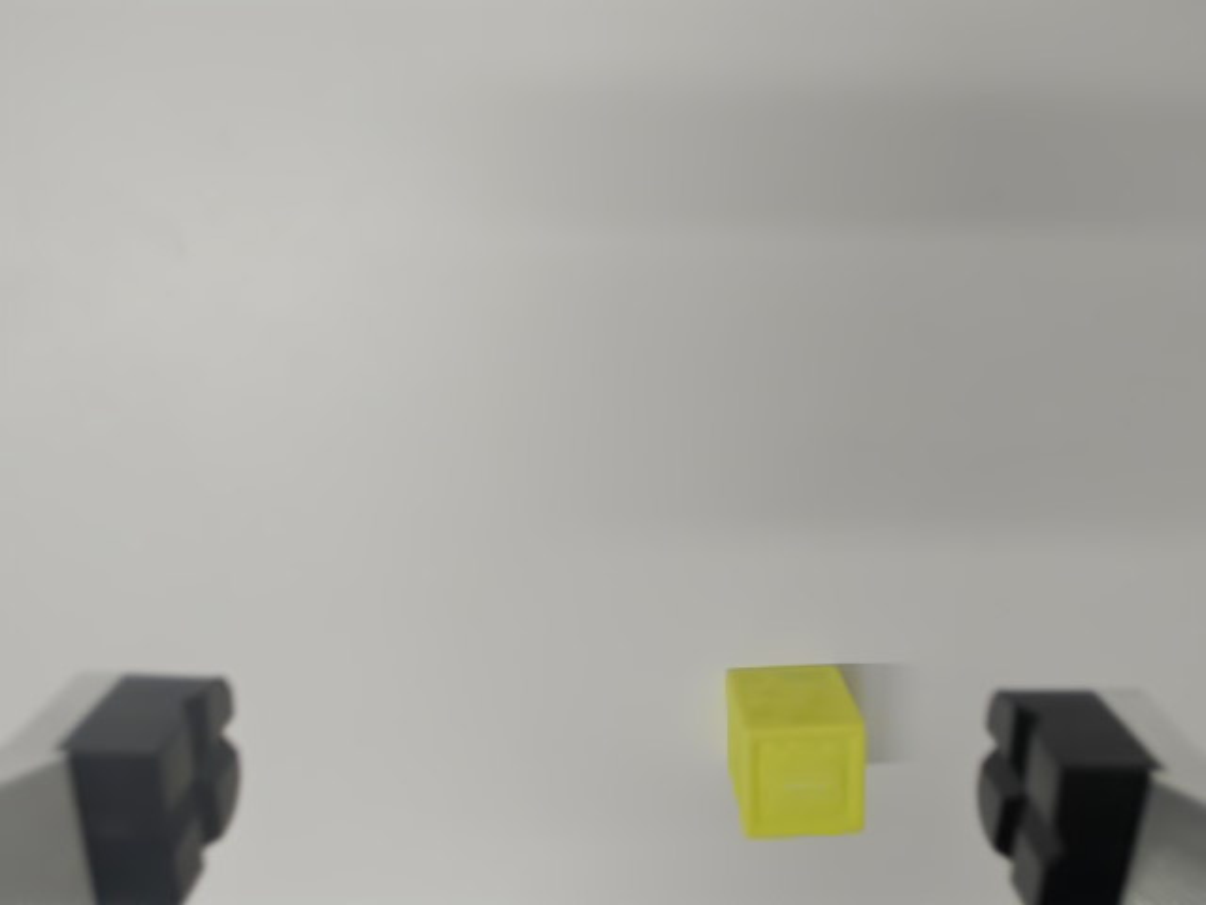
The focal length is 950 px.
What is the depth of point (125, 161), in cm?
39.6
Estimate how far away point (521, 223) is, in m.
0.407
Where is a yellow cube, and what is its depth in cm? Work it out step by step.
Location: (798, 736)
Edges: (794, 666), (799, 834)
Apparent span = √((799 - 794)² + (834 - 666)²) = 168 px
True span ≈ 7.5 cm
Distance = focal length × true span / apparent span = 950 × 7.5 / 168 = 42.4 cm
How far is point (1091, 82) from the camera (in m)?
0.399
